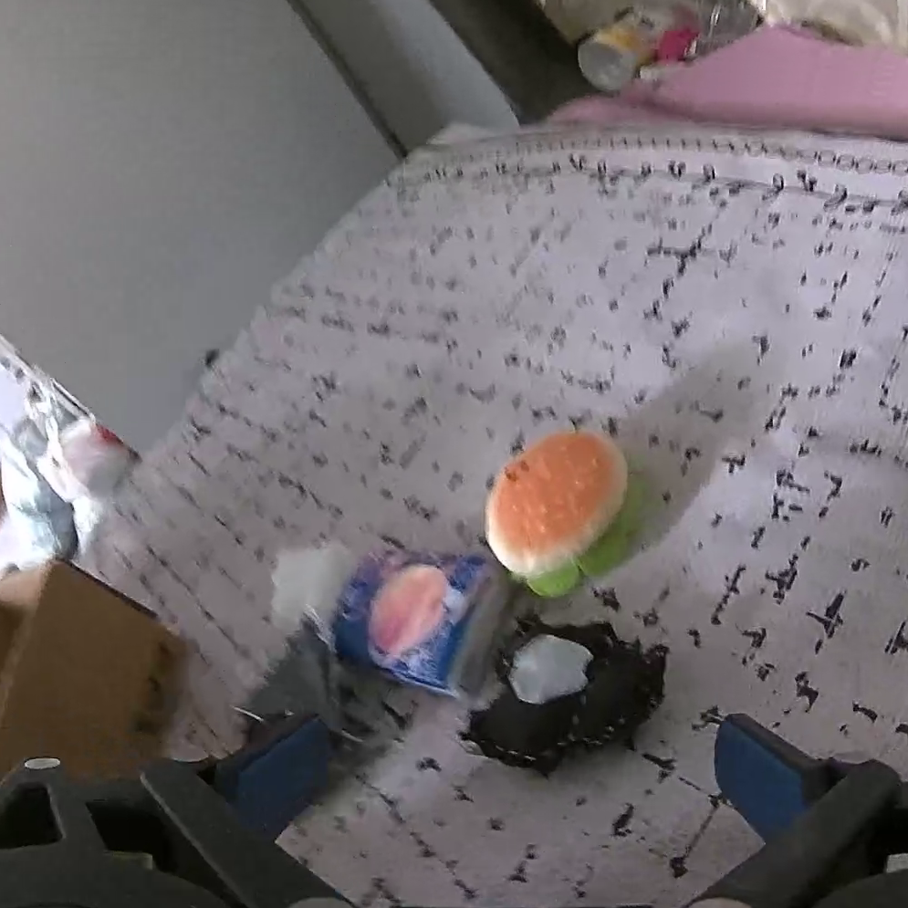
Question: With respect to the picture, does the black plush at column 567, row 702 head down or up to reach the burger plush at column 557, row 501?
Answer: up

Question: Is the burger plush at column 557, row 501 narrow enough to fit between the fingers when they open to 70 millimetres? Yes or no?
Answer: Yes

